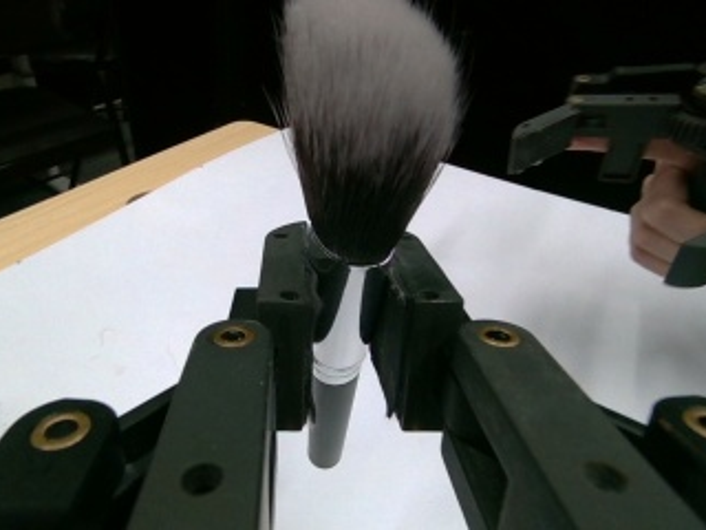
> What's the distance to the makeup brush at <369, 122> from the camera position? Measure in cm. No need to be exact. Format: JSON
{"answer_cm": 7}
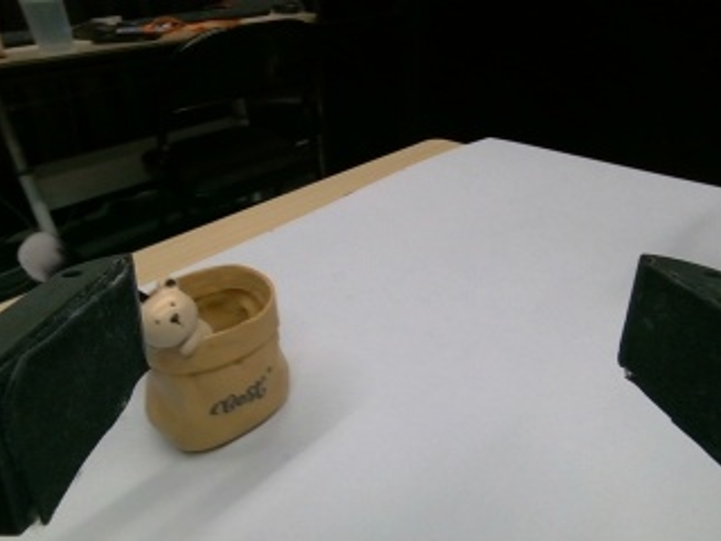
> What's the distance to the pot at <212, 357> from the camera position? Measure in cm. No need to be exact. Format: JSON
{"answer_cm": 24}
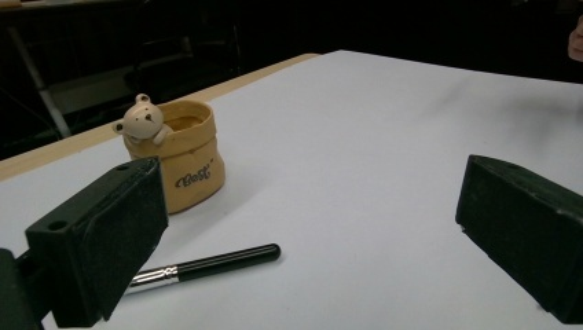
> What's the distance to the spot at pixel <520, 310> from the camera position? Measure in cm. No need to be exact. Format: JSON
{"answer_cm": 19}
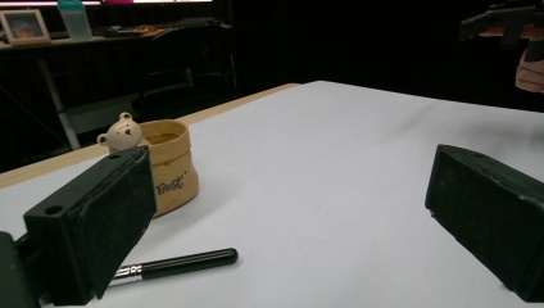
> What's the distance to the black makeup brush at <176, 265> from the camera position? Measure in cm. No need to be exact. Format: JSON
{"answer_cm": 22}
